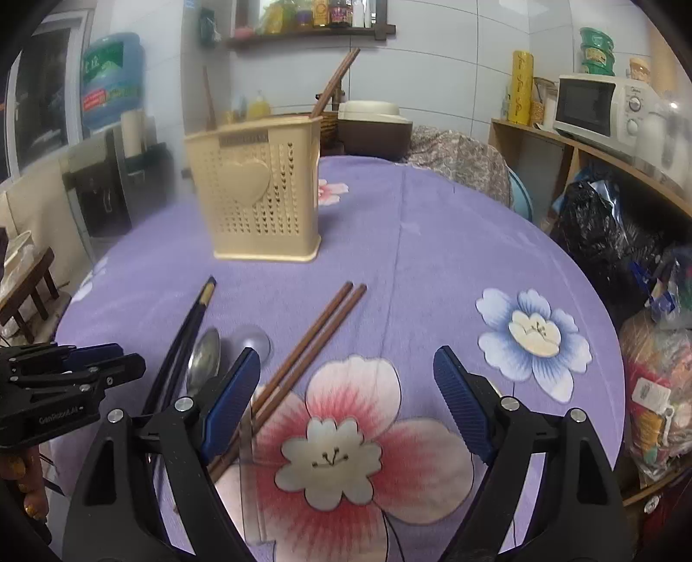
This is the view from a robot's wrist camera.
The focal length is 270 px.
**Question:** how far away is the tablecloth at x=432, y=241 from pixel x=242, y=440
[cm] No need to be exact. Leave out the unit.
**Answer:** 31

**Question:** Find which of the tablecloth at x=432, y=241 and pixel x=242, y=440 lies farther from the camera.
**Answer:** tablecloth at x=432, y=241

**Question:** Give the depth of the utensil holder at x=259, y=194 relative to the camera. [cm] No need to be exact. Leave out the unit.
**Answer:** 25

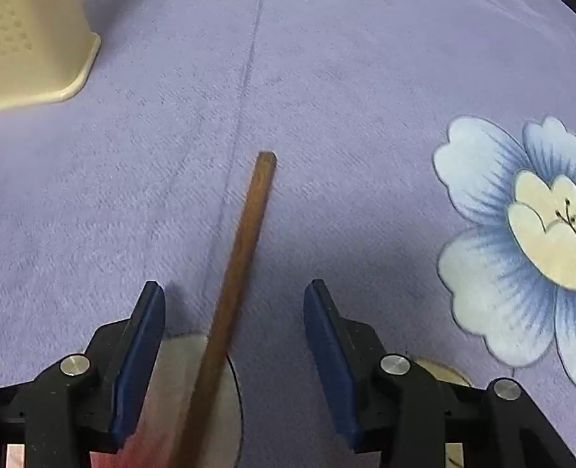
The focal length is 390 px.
**Question:** how far away is pixel x=490, y=117 from the desk at x=361, y=67
[cm] No need to be exact. Leave out the unit.
**Answer:** 7

**Question:** Find which of pixel x=111, y=82 and pixel x=242, y=261 lies farther from the camera.
**Answer:** pixel x=111, y=82

**Question:** Give the depth of pixel x=490, y=117 relative to the camera. [cm] No need to be exact. Leave out the unit.
**Answer:** 17

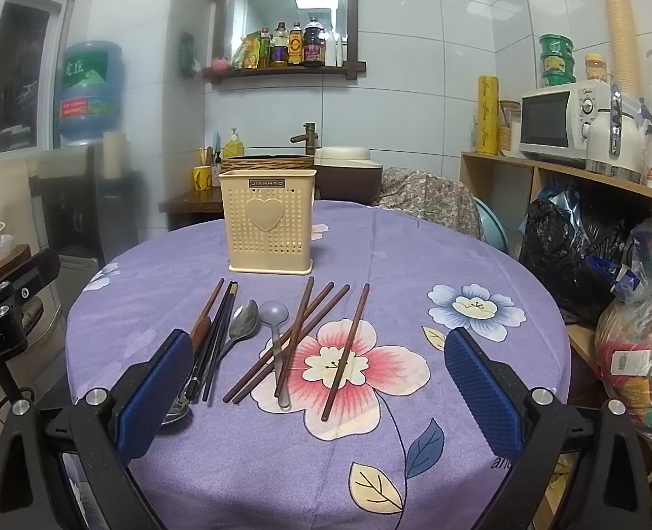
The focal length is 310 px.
**Question:** how far away is pixel x=559, y=172 from the cream perforated utensil holder at x=269, y=228
[cm] No need to be exact. Leave out the unit.
**Answer:** 85

**Question:** Find which of the grey plastic spoon at x=274, y=320 and pixel x=244, y=80 lies farther from the camera.
**Answer:** pixel x=244, y=80

**Question:** Give the depth of the microwave at x=565, y=122 relative to the camera. [cm] No need to be exact. Leave out the unit.
**Answer:** 67

